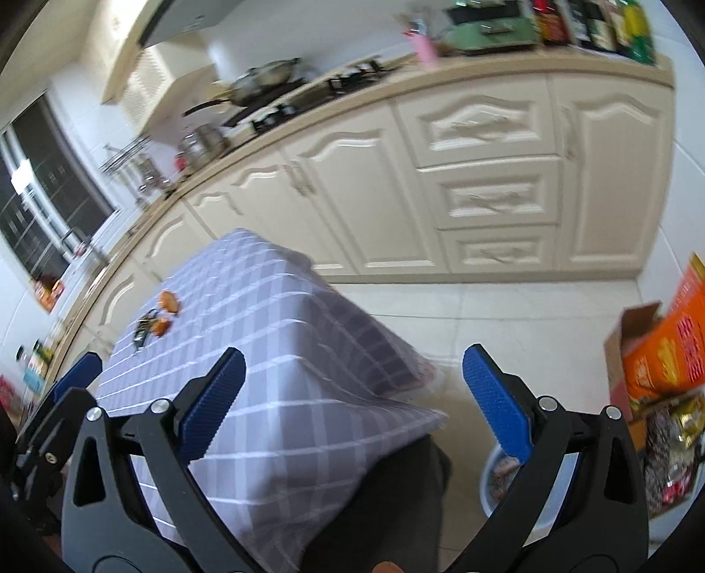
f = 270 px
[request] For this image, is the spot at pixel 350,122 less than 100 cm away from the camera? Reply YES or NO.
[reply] YES
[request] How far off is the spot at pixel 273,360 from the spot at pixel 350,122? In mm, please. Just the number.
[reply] 663
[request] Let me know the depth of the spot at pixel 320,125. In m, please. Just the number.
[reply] 0.699
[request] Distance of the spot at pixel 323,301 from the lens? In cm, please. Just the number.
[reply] 28.2
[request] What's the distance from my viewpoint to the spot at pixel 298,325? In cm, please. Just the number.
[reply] 23.4
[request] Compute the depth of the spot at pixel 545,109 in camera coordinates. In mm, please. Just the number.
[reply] 429
